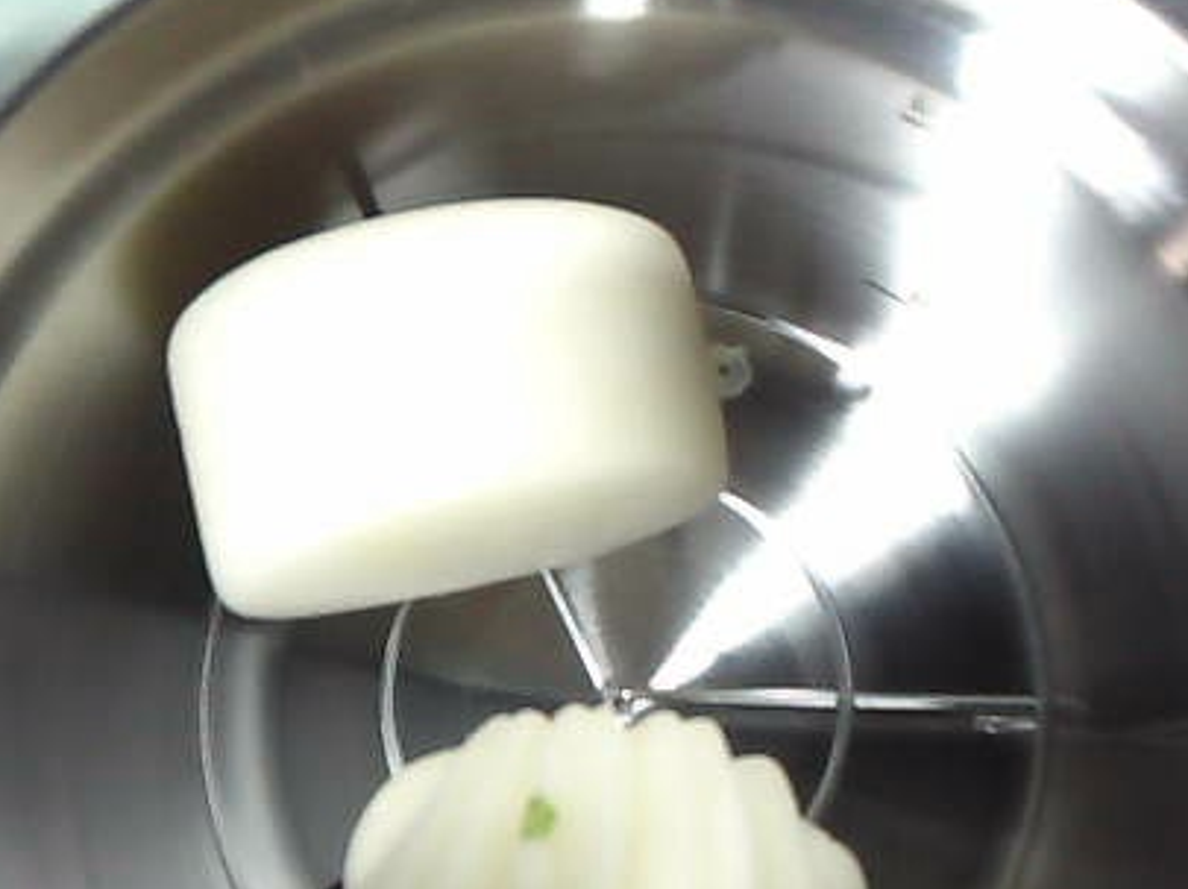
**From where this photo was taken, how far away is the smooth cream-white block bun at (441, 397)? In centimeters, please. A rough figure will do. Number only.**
13

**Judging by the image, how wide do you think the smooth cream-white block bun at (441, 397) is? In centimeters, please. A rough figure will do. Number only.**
4

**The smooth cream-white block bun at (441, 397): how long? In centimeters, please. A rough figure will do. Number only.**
6

